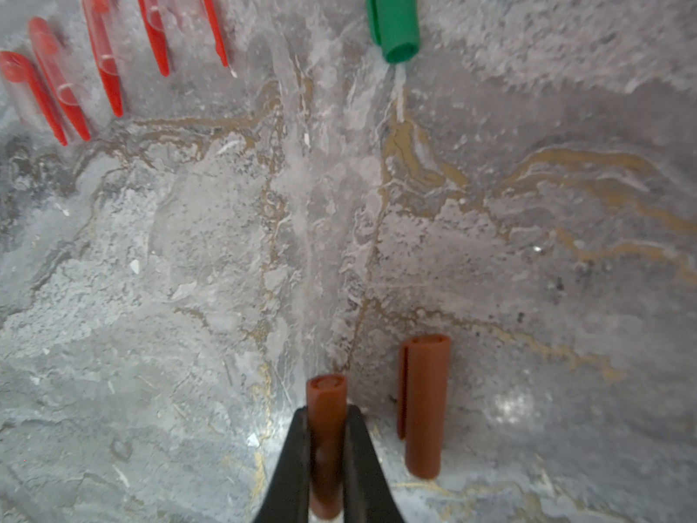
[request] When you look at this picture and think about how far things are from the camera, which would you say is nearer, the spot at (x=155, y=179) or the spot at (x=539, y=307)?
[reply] The spot at (x=539, y=307).
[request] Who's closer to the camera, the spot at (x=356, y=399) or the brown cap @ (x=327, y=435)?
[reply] The brown cap @ (x=327, y=435).
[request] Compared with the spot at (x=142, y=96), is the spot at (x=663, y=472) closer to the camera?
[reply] Yes.
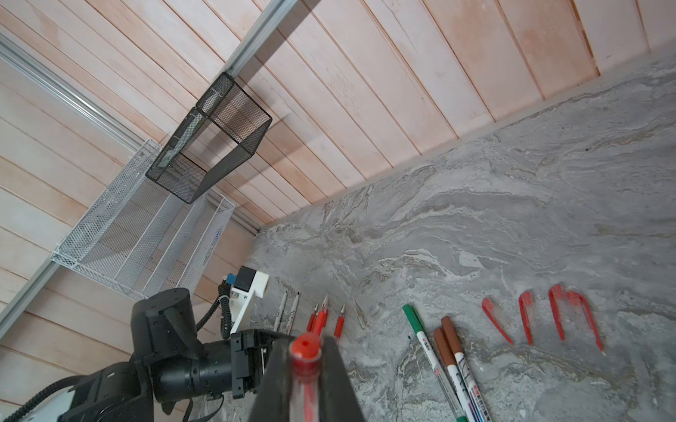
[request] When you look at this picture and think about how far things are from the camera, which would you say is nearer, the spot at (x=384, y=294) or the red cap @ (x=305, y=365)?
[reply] The red cap @ (x=305, y=365).
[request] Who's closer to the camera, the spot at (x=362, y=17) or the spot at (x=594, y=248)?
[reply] The spot at (x=594, y=248).
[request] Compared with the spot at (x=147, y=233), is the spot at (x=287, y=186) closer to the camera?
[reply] No.
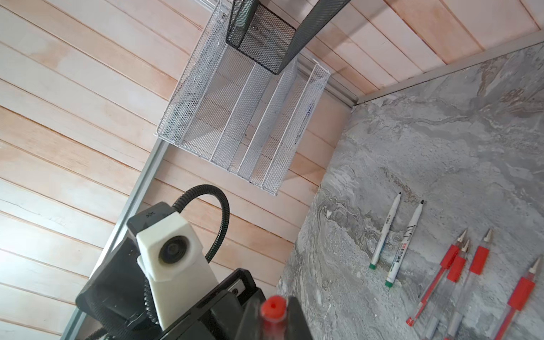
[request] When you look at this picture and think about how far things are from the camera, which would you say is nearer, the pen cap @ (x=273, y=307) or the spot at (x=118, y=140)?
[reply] The pen cap @ (x=273, y=307).
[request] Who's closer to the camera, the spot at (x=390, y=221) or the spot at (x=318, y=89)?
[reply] The spot at (x=390, y=221).
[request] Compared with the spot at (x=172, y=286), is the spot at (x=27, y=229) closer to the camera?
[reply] No.
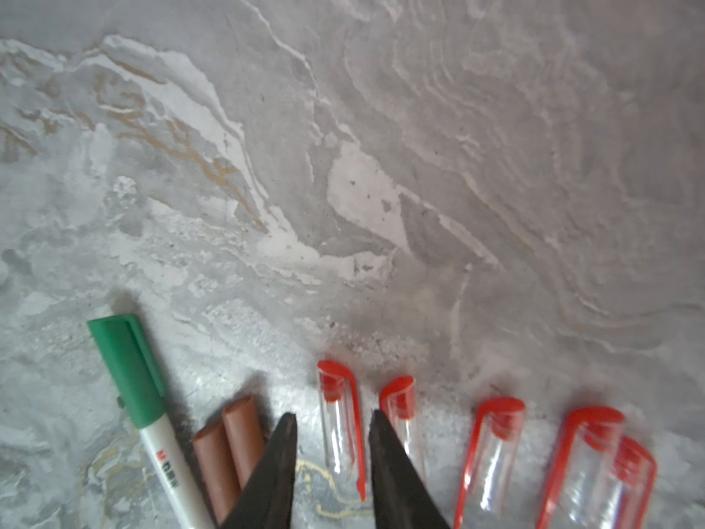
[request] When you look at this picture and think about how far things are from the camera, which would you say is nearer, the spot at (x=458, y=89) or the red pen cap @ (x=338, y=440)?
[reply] The spot at (x=458, y=89).
